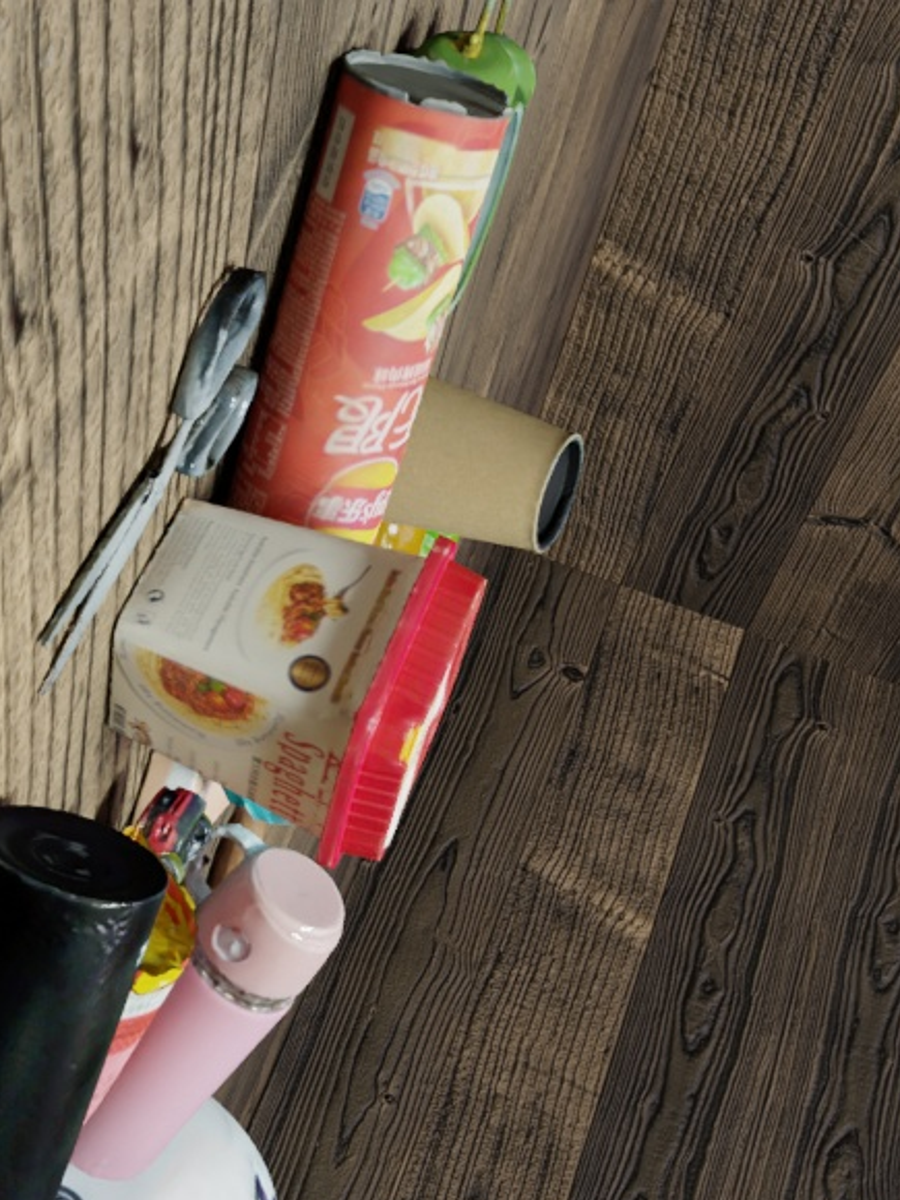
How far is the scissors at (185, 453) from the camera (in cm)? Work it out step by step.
Edges: (261, 269), (44, 694)
Physical size parallel to the image plane ≈ 17.0 cm
Size in the image = √((261 − 44)² + (694 − 269)²) = 477 px
Focal length ≈ 1900 px
Depth = focal length × physical size / size in the image = 1900 × 17.0 / 477 = 67.7 cm
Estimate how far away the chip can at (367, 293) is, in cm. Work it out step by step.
Edges: (435, 62), (314, 530)
Physical size parallel to the image plane ≈ 19.9 cm
Size in the image = √((435 − 314)² + (530 − 62)²) = 483 px
Depth = focal length × physical size / size in the image = 1900 × 19.9 / 483 = 78.3 cm
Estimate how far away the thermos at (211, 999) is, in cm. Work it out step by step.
Edges: (316, 863), (83, 1174)
Physical size parallel to the image plane ≈ 18.9 cm
Size in the image = √((316 − 83)² + (1174 − 863)²) = 389 px
Depth = focal length × physical size / size in the image = 1900 × 18.9 / 389 = 92.3 cm
